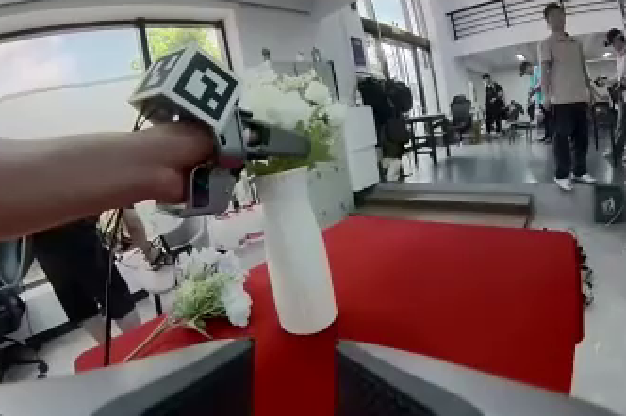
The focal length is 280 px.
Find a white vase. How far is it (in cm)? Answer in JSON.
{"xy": [296, 260], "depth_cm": 37.2}
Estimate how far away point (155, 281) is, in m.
1.576
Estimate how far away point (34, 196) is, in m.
0.178
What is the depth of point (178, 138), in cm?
25.2
